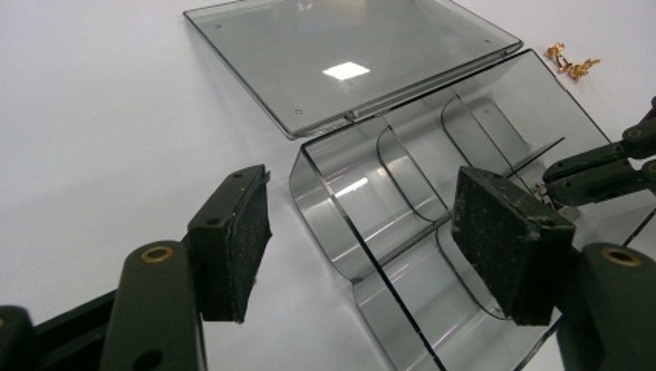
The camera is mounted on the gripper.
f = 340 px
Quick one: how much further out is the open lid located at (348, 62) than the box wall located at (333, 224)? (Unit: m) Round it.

0.08 m

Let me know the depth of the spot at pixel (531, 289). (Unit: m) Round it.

0.07 m

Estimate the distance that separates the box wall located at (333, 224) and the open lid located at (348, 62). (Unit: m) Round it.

0.13 m

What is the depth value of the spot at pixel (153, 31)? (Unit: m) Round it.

0.20 m

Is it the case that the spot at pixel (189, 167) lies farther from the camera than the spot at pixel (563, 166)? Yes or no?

no

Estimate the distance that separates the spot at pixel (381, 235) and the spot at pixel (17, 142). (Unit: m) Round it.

0.18 m

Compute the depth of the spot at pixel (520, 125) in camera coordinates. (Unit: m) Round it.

0.24 m

